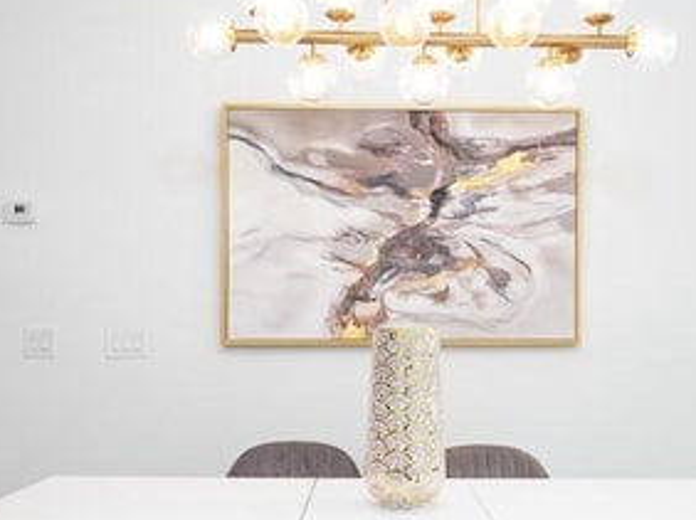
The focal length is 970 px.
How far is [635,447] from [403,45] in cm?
245

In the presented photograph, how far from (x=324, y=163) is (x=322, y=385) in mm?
924

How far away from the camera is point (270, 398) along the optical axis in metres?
4.06

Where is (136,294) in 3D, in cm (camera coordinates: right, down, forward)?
(-88, 15, 411)

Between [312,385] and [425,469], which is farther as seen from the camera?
[312,385]

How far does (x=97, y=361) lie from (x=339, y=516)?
7.31ft

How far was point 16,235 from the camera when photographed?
4.14 meters

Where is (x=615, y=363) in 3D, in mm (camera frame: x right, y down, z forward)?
(1136, 441, 4045)

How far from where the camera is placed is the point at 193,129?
4.15 meters

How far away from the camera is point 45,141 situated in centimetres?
417

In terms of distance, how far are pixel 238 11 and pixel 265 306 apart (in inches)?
48.7

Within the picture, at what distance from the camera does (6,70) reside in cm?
420

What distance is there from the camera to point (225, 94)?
4.16m

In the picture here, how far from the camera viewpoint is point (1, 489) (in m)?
4.08

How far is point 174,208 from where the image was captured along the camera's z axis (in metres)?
4.13

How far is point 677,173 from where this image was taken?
4105mm

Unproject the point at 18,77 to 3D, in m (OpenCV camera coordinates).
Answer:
(-1.37, -0.75, 4.19)

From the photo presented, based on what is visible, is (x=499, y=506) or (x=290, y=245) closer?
(x=499, y=506)

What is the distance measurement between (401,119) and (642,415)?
161cm

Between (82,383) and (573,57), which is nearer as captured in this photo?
(573,57)

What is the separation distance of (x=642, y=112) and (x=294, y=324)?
1727 mm
